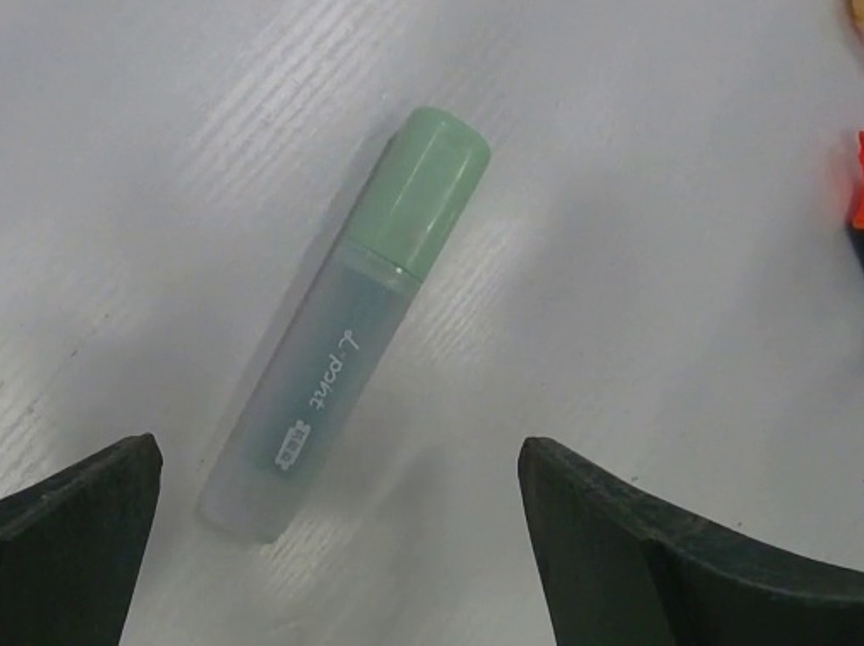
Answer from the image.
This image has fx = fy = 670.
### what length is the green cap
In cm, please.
3.8 centimetres

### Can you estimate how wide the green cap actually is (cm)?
2.4 centimetres

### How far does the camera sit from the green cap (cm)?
16.3 centimetres

